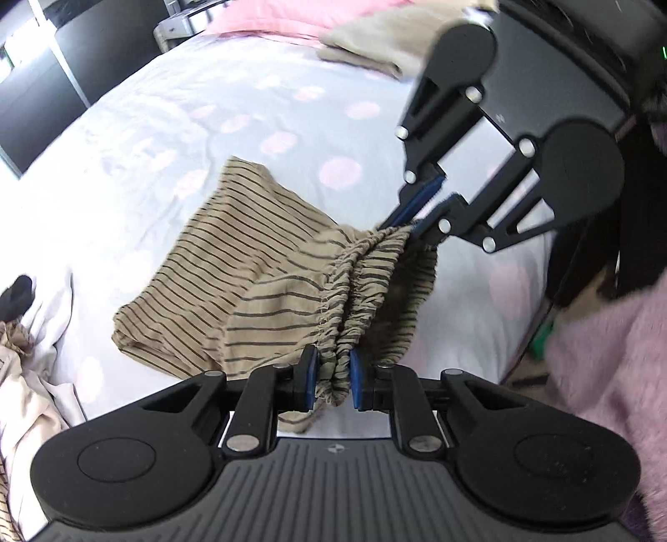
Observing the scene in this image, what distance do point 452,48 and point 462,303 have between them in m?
0.273

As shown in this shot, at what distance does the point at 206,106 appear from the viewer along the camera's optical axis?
0.646m

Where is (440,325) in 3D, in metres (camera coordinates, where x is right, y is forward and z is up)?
(0.114, 0.329, -0.049)

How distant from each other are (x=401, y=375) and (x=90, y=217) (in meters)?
0.710

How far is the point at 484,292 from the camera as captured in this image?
1.120ft

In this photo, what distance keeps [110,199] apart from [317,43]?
0.735m

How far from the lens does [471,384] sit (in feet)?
0.285

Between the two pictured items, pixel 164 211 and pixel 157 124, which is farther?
pixel 157 124

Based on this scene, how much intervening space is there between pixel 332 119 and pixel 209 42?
106.7 centimetres

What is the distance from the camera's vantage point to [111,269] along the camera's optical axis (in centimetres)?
41.9

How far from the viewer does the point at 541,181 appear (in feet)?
0.382

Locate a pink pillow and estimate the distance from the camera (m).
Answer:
(291,21), 0.778 m

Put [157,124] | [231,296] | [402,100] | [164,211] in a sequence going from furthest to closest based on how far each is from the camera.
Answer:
[157,124] > [402,100] > [164,211] > [231,296]

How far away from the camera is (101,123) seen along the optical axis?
0.789m

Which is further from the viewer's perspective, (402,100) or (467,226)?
(402,100)

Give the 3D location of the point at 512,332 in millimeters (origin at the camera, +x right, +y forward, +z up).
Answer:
(203, 315, -59)

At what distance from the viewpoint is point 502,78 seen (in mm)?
113

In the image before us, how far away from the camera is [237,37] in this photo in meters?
0.957
